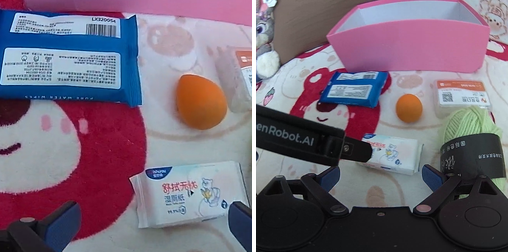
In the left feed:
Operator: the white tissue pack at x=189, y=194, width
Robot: I'd estimate 42 millimeters.
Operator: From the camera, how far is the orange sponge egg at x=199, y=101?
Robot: 212 millimeters or so.
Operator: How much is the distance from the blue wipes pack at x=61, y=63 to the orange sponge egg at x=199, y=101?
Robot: Estimated: 110 millimeters.
